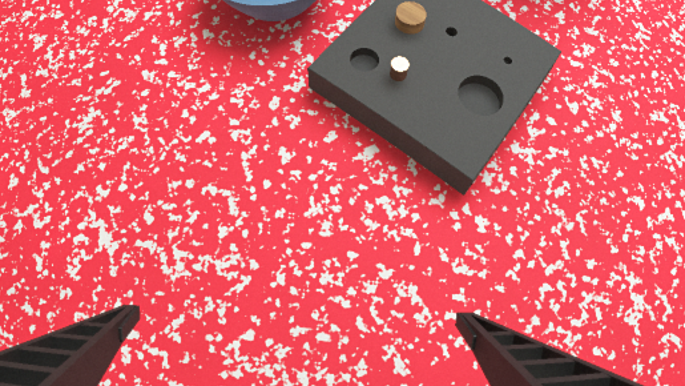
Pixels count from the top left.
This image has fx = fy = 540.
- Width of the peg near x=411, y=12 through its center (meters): 0.02 metres
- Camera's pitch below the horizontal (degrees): 69°
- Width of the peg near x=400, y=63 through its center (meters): 0.01 metres
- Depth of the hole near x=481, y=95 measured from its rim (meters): 0.01 metres
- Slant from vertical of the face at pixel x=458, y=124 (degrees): 90°
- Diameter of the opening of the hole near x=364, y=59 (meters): 0.02 metres
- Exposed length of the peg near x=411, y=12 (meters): 0.01 metres
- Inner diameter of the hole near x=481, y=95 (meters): 0.03 metres
